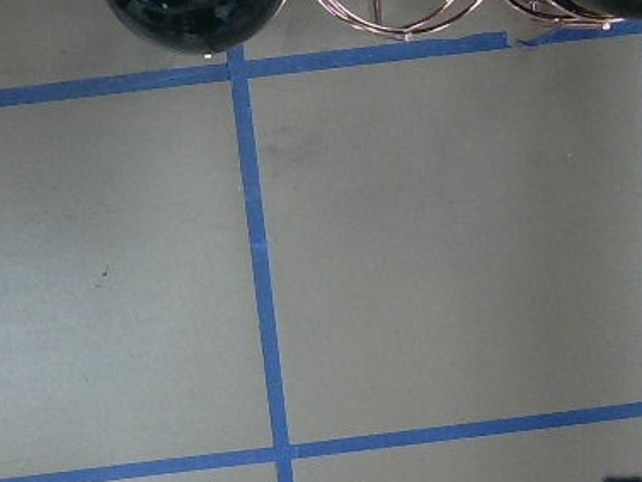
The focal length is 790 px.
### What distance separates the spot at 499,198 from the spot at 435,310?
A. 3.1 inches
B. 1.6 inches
A

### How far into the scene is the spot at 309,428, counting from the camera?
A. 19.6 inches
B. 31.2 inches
A

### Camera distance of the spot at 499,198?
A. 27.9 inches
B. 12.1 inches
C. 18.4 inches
C

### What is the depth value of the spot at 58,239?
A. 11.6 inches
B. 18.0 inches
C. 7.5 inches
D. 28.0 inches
B

